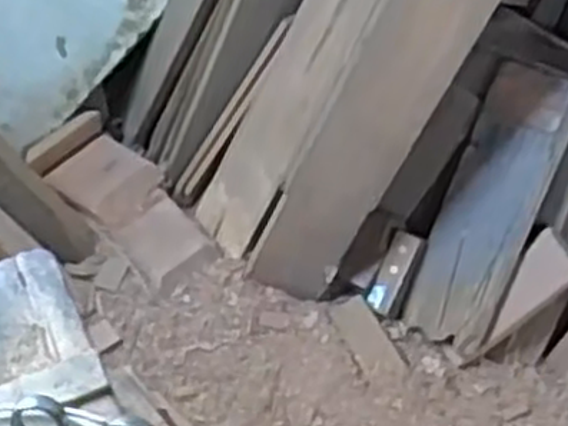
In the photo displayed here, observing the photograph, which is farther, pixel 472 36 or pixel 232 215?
pixel 232 215

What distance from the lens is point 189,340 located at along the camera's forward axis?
1.41 m

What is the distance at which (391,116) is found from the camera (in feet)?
4.16

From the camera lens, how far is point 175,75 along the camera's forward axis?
5.036ft

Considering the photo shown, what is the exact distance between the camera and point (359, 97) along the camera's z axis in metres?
1.26

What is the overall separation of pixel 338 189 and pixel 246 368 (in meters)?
0.28

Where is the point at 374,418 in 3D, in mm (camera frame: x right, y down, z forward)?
(125, 285, 1384)

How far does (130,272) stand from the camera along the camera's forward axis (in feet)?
4.78

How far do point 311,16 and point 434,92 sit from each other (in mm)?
212

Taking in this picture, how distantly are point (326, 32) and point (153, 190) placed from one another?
38.7 cm

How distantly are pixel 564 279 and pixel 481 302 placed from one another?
11.4 cm

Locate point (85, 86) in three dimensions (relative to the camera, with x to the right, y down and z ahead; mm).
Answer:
(-300, -189, 1546)

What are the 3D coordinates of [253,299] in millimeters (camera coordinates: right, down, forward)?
(-43, 123, 1429)

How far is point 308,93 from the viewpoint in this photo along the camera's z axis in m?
1.34

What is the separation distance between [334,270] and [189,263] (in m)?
0.21

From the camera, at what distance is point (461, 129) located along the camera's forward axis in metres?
1.42

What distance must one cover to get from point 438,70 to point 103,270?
555 mm

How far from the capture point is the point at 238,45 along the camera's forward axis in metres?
1.43

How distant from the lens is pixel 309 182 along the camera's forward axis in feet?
4.41
